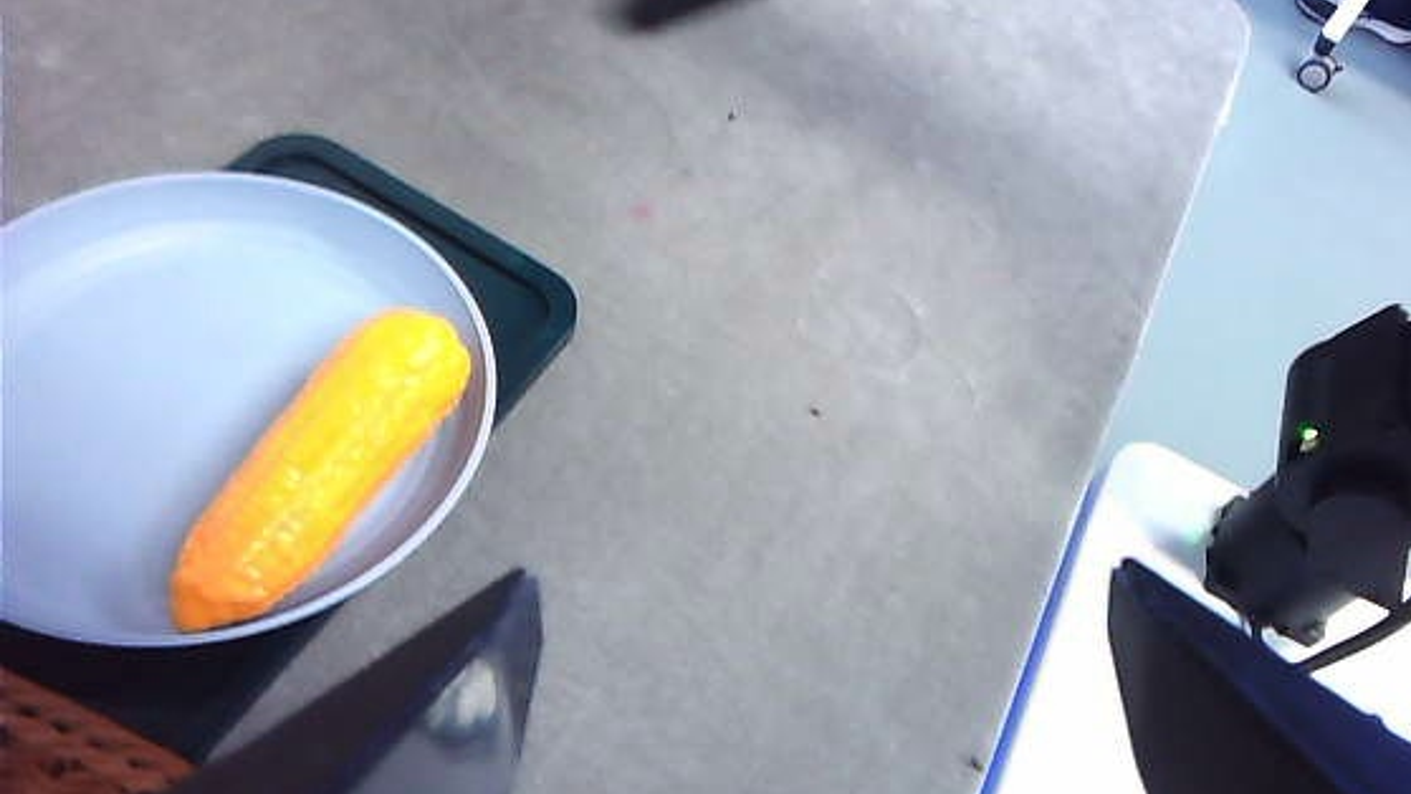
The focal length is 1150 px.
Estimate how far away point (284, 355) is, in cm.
46.3
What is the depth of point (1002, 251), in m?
0.629
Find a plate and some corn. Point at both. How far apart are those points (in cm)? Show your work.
Plate: pixel (155, 319), depth ≈ 45.6 cm
Corn: pixel (322, 466), depth ≈ 39.8 cm
Offset in the image plane ≈ 10.4 cm
Depth offset = 45.6 - 39.8 = 5.8 cm
Straight-line distance = √(offset in the image plane² + depth offset²) = √(10.4² + 5.8²) = 11.9 cm
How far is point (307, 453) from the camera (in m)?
0.398
